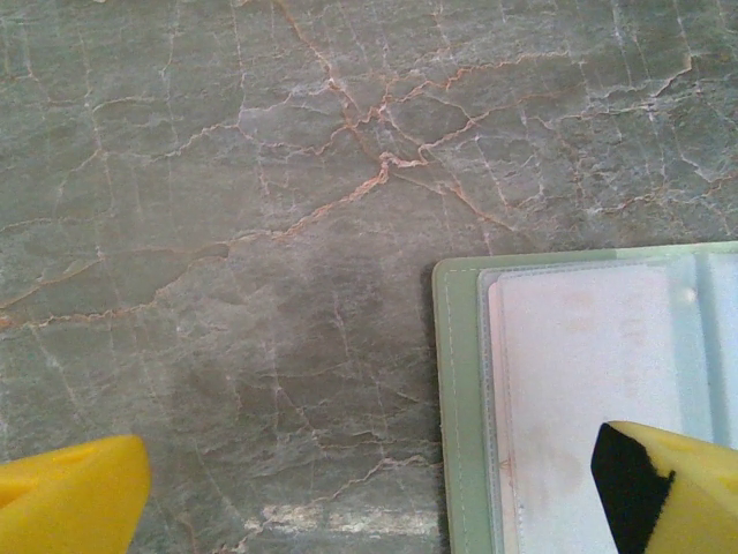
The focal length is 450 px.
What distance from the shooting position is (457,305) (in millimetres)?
136

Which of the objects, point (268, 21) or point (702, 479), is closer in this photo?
point (702, 479)

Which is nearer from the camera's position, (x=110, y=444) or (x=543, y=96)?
(x=110, y=444)

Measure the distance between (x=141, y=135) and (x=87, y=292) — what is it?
0.161ft

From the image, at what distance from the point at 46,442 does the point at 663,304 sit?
0.616ft

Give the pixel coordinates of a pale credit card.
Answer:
(577, 381)

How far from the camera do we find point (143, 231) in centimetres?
13.3

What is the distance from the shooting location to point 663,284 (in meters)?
0.138

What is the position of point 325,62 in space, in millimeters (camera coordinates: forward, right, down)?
(139, -12, -66)

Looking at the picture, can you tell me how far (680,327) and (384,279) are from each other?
3.67 inches

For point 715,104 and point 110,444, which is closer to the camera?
point 110,444

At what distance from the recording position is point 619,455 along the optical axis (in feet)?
0.275

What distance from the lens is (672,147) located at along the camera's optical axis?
14.5 centimetres

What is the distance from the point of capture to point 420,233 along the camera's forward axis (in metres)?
0.139

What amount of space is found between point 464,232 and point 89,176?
4.46 inches

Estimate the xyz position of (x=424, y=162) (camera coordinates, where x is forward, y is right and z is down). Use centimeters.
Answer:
(14.0, 1.9, -3.6)

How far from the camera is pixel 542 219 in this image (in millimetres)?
141

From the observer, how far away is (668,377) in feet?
0.448
